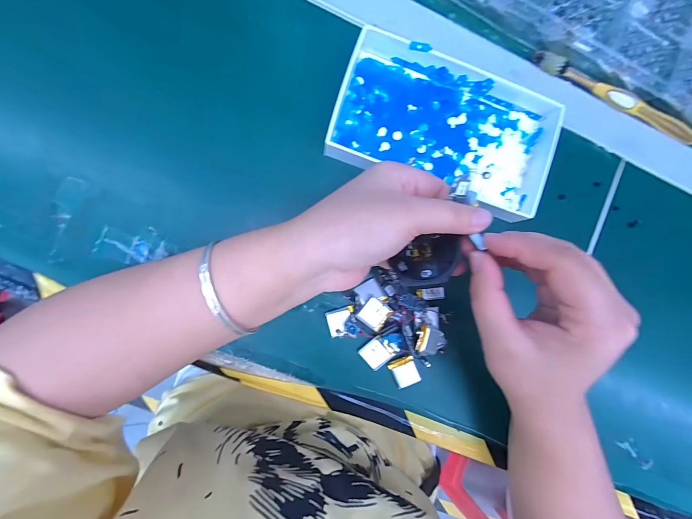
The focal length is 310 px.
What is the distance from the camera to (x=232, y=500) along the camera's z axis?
0.625ft

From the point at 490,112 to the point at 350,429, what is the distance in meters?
0.328

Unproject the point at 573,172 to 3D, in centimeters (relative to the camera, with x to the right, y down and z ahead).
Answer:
(21.9, -8.4, 29.9)

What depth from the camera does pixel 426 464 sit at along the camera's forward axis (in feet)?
1.298

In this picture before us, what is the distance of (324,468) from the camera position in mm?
236

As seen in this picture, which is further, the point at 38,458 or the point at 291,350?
the point at 291,350

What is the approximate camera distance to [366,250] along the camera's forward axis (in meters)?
0.175

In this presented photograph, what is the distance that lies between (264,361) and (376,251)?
145 millimetres

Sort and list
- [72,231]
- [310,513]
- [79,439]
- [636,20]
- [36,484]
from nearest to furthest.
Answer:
1. [36,484]
2. [79,439]
3. [310,513]
4. [72,231]
5. [636,20]

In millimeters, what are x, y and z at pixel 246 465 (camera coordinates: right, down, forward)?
(-69, 144, 217)

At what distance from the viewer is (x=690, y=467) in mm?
300

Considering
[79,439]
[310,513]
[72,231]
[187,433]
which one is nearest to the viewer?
[79,439]

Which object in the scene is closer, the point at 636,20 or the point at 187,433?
the point at 187,433

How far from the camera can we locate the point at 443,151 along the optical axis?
26.3cm

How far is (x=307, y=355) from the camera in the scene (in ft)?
0.849

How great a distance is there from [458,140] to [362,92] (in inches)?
3.53

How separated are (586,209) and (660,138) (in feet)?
0.347

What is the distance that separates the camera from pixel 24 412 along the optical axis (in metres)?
0.160

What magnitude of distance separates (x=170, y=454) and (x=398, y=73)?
0.351 meters

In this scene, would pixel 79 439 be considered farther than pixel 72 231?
No

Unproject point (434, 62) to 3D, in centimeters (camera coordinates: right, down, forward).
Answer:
(7.1, -15.8, 25.0)

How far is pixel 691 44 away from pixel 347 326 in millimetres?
417

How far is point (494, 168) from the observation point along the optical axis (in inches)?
10.48
